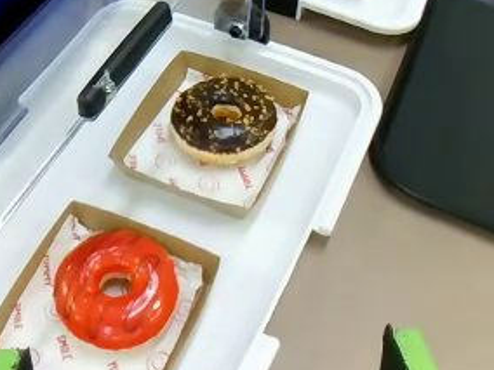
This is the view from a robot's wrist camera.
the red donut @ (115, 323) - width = 88 mm
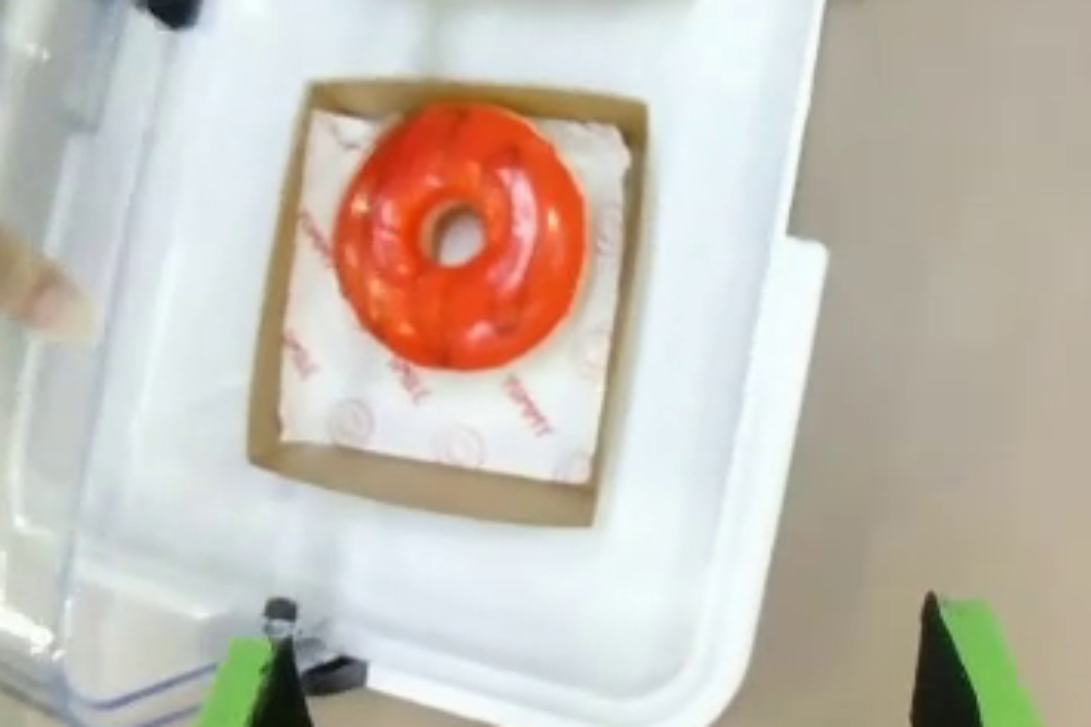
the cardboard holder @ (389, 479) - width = 133 mm
